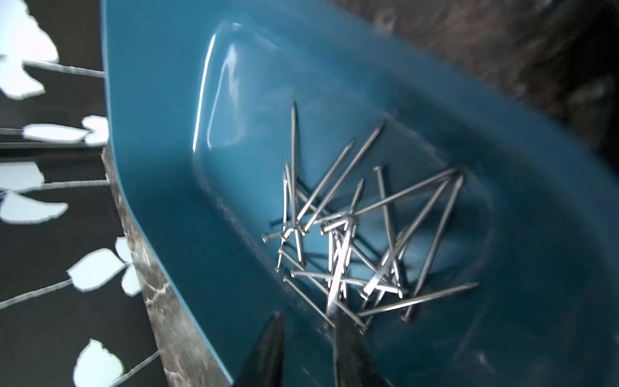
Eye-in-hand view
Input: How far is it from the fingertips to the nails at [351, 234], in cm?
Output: 5 centimetres, roughly.
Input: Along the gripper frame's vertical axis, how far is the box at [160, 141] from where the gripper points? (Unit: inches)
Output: The gripper should go 2 inches up.
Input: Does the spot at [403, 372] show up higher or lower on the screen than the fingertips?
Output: The spot at [403, 372] is lower in the photo.
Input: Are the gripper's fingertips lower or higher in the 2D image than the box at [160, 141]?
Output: The gripper's fingertips are lower in the 2D image.
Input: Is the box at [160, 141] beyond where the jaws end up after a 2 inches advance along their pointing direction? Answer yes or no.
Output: Yes.
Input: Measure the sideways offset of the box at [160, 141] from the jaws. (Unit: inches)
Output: Approximately 5 inches to the left.
